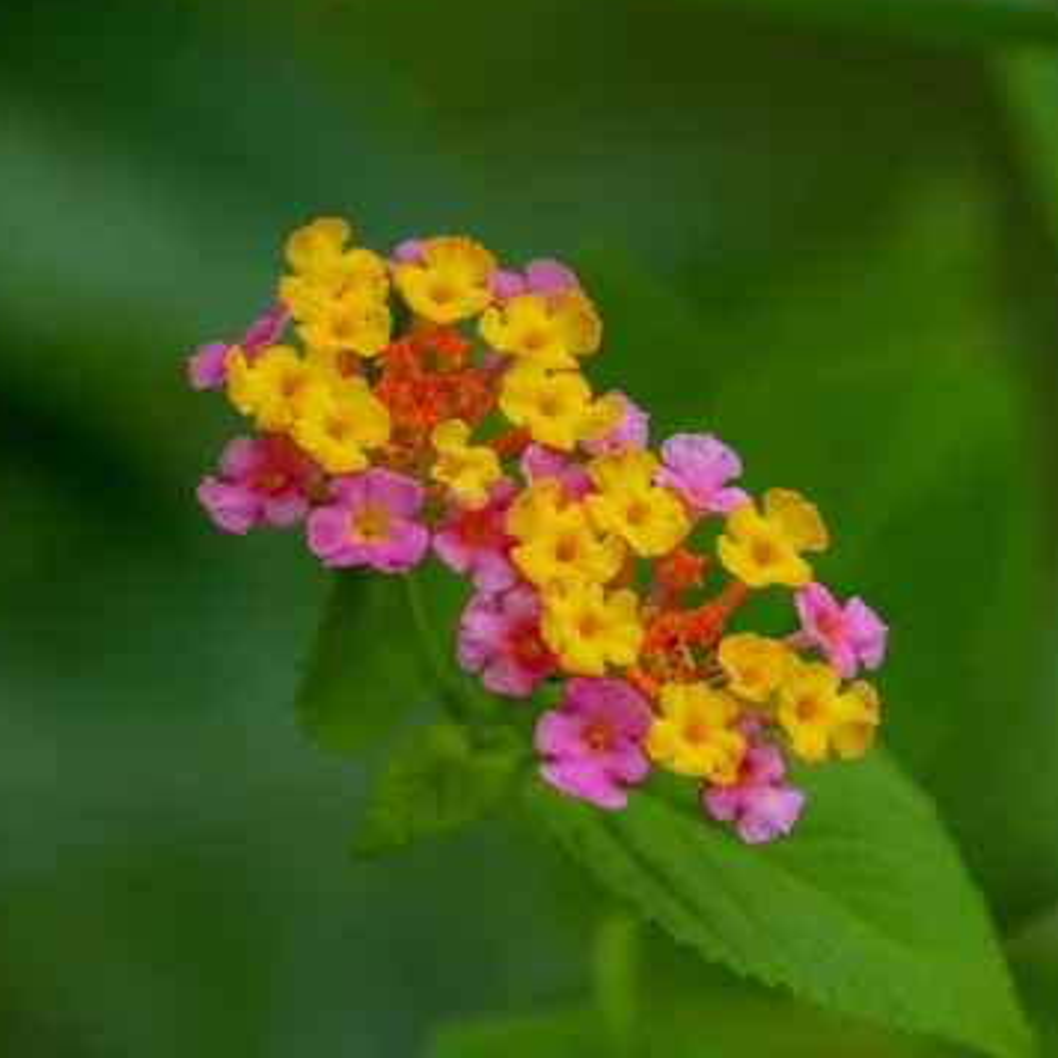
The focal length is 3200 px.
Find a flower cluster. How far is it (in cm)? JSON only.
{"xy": [542, 518], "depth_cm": 20.4}
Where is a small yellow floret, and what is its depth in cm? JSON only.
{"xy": [557, 405], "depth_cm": 20.9}
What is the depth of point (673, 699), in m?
0.202
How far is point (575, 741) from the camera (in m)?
0.201
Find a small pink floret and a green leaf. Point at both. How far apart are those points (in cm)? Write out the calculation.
Small pink floret: at (595, 741), depth ≈ 20.2 cm
Green leaf: at (358, 664), depth ≈ 21.7 cm
Difference across the image ≈ 1.6 cm
Depth difference = 21.7 - 20.2 = 1.5 cm
Distance = √(difference across the image² + depth difference²) = √(1.6² + 1.5²) = 2.2 cm
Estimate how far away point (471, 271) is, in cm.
21.3
